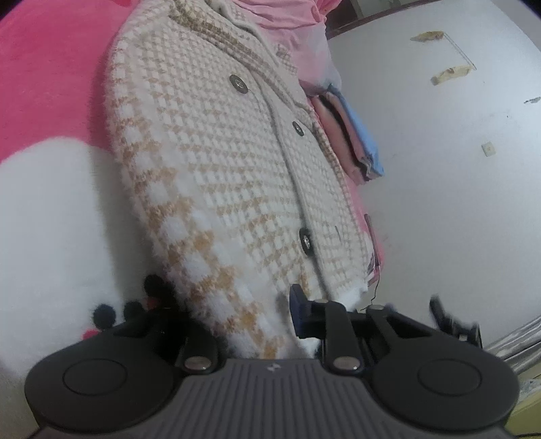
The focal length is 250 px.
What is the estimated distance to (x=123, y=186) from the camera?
105 mm

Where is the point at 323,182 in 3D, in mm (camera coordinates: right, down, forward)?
(83, -78, 391)

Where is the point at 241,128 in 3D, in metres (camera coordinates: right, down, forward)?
(-0.026, -0.091, 0.209)

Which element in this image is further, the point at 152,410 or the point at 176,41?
the point at 176,41

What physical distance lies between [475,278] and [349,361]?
1.66 metres

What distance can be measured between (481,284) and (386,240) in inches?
28.04

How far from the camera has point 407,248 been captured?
4.613 ft

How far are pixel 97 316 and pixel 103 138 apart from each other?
0.08 metres

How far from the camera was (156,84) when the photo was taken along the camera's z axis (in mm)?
134

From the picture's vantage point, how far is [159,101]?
5.16 inches

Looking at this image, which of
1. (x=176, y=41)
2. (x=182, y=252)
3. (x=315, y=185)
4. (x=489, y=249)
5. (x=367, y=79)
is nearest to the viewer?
(x=182, y=252)

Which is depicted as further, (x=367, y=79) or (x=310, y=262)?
(x=367, y=79)

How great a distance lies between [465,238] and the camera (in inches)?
47.59

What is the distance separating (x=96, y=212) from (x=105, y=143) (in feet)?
0.13

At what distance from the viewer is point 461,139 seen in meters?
1.21

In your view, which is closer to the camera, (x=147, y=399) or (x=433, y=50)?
(x=147, y=399)

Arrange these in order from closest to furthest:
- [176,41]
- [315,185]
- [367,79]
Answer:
[176,41] < [315,185] < [367,79]

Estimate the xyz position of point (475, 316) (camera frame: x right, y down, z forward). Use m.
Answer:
(1.279, 0.530, 1.141)

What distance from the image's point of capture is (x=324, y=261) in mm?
243

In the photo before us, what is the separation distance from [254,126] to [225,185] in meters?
0.11

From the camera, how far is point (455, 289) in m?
1.22

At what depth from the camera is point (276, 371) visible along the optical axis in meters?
0.06

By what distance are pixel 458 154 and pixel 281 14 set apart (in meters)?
1.39
